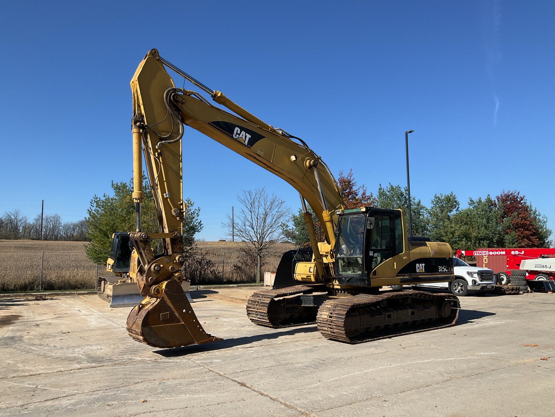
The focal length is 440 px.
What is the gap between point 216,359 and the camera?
7703mm

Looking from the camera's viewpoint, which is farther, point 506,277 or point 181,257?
point 506,277

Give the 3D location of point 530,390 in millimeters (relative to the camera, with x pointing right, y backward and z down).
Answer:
(3427, -5934, 2457)

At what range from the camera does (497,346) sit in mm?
8820

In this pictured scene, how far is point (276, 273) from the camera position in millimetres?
11562

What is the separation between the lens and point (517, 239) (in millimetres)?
36375

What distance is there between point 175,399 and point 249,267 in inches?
857

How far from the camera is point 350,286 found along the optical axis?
10273 mm

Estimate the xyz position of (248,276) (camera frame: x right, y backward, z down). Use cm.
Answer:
(-178, -2712, 418)

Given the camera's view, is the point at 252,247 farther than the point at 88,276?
Yes

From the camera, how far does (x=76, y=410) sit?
17.0ft

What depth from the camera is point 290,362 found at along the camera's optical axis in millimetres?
7461

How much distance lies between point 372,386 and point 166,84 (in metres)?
6.48

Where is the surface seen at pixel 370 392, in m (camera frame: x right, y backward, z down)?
(1.24, -5.82, 2.45)

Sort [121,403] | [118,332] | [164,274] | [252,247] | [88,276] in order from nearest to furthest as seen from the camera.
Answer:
[121,403]
[164,274]
[118,332]
[88,276]
[252,247]

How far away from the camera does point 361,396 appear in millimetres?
5672

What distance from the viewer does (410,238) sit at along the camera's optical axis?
1188 cm

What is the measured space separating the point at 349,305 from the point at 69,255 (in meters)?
40.0

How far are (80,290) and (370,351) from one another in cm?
1628

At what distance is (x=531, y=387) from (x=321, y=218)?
574 centimetres

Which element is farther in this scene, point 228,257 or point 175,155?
point 228,257

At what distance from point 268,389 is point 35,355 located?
490 cm

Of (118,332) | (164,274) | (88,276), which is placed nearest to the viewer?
(164,274)
